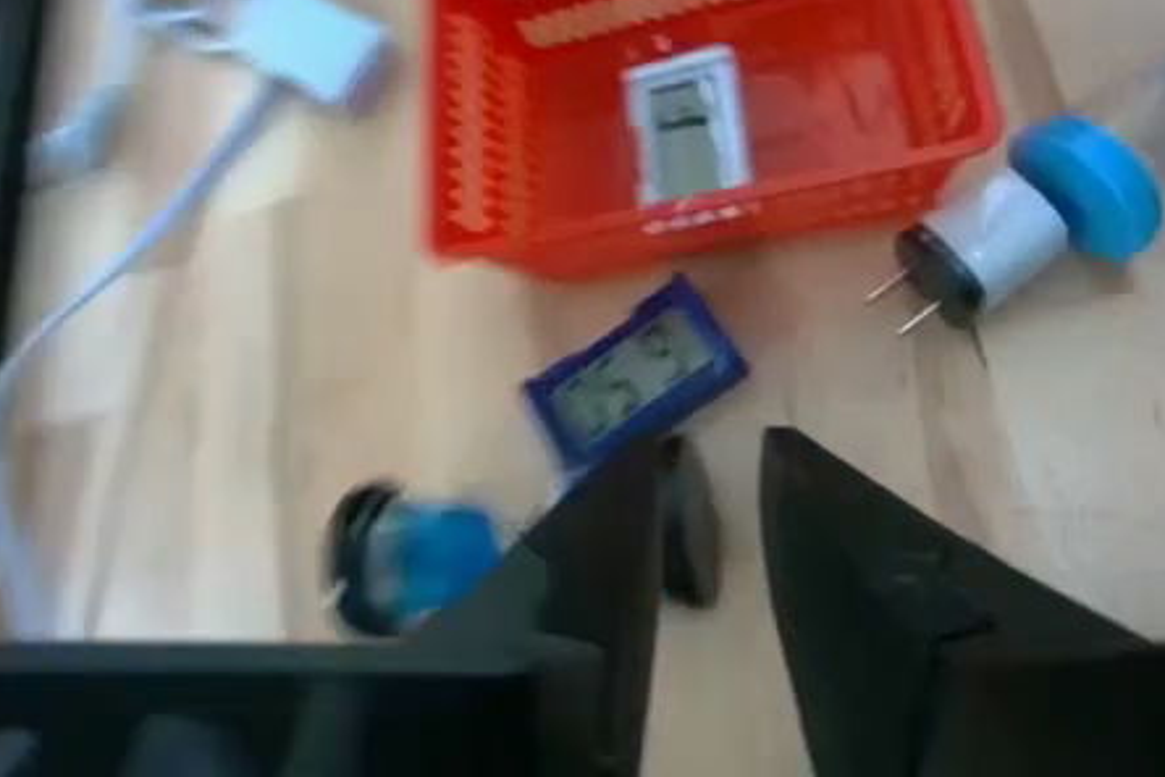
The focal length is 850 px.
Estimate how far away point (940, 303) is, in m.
0.233
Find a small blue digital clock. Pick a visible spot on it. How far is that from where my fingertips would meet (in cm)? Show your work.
Where the fingertips would meet: at (716, 461), depth ≈ 11.0 cm
Small blue digital clock: at (625, 387), depth ≈ 25.2 cm
Ahead = object depth − fingertip depth = 25.2 − 11.0 = 14.2 cm
Right of the fingertips ≈ -1.4 cm
Down from the fingertips ≈ 0.3 cm
Distance = √(ahead² + right² + down²) = √(14.2² + (-1.4)² + 0.3²) = 14.3 cm
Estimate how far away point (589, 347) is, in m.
0.258
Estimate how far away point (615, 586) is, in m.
0.065
